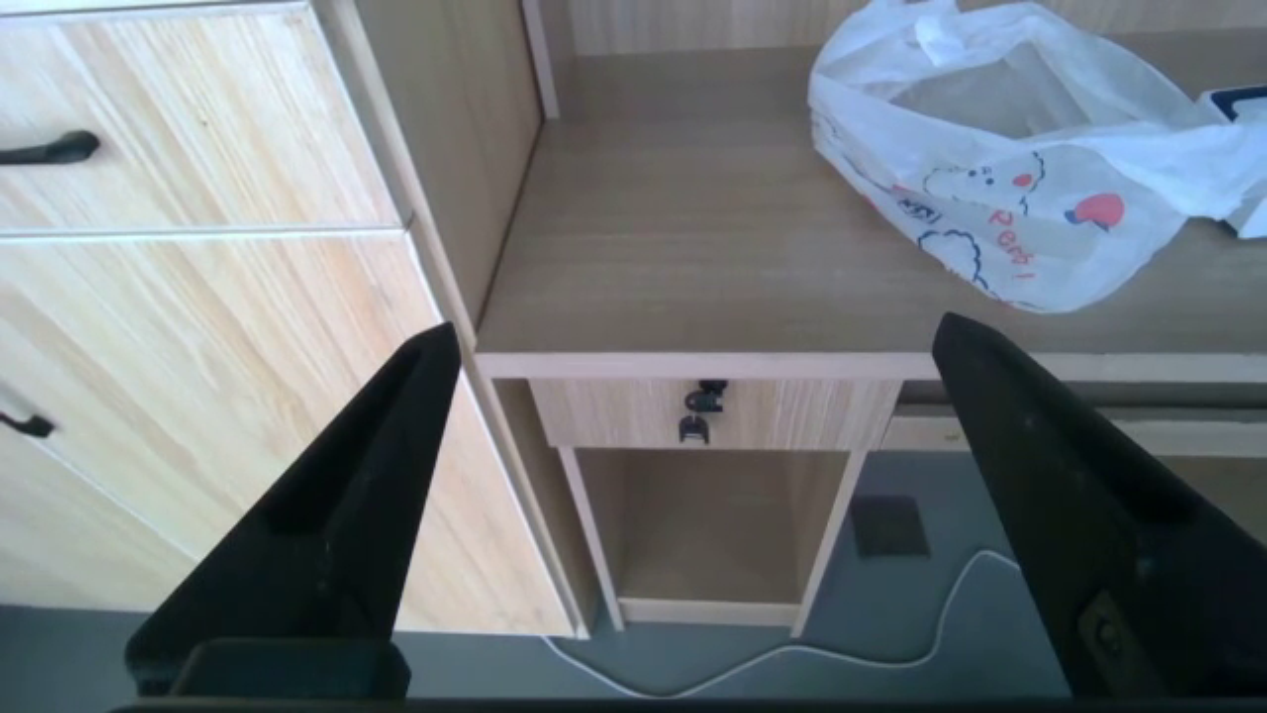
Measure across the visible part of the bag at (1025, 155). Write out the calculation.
True size ≈ 25.8 cm
Edges: (814, 67), (1185, 222)
Apparent size = sqrt((1185 - 814)^2 + (222 - 67)^2) = 402 px
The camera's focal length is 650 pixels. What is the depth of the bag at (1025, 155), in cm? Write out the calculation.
Depth = focal length * true size / apparent size = 650 * 25.8 / 402 = 41.7 cm
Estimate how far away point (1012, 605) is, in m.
0.989
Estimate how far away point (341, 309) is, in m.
0.435
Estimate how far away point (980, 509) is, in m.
1.075
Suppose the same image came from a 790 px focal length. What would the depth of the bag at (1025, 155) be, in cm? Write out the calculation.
Depth = focal length * true size / apparent size = 790 * 25.8 / 402 = 50.7 cm
